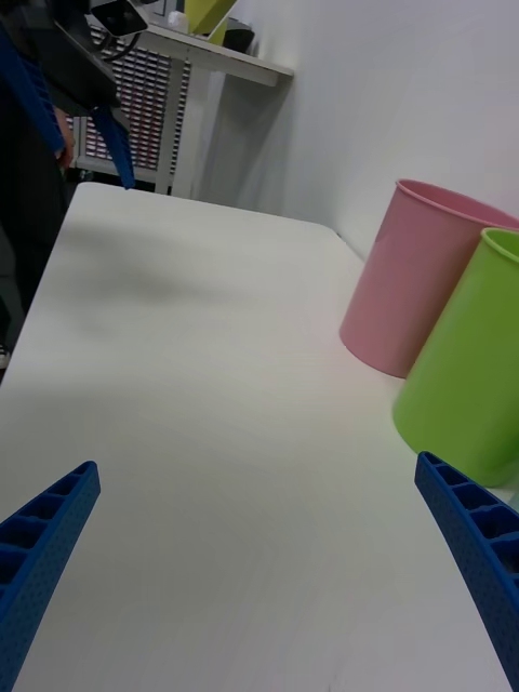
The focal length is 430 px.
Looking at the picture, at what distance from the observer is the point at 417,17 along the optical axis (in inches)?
32.95

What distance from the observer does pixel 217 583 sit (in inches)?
11.59

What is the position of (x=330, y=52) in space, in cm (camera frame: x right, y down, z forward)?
(21.3, -84.1, 118.9)

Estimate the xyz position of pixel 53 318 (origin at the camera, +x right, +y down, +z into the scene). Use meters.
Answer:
(-0.235, -0.036, 0.494)

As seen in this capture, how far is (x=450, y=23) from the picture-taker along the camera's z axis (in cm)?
75.0

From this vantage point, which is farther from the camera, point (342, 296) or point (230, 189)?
point (230, 189)

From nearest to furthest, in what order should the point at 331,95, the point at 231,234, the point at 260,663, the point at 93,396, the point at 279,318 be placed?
1. the point at 260,663
2. the point at 93,396
3. the point at 279,318
4. the point at 231,234
5. the point at 331,95

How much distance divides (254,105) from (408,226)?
160.5 centimetres

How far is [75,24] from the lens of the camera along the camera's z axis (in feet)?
1.30

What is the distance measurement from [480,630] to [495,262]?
292 millimetres

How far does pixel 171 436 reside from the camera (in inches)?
15.51

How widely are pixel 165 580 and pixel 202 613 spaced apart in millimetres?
33

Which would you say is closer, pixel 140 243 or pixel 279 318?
pixel 279 318

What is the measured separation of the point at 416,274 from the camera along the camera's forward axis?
501 mm

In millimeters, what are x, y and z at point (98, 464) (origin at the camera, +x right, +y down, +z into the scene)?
(-128, 95, 349)

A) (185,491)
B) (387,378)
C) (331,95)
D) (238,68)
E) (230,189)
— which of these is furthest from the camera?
(230,189)

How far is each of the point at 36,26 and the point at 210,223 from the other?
0.54 meters

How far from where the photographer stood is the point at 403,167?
84.1 cm

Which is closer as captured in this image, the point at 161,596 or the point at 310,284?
the point at 161,596

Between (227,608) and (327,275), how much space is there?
63.7cm

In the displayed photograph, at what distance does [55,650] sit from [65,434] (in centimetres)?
16.7

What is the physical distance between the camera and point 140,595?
276mm

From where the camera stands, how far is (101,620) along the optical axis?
25.8cm
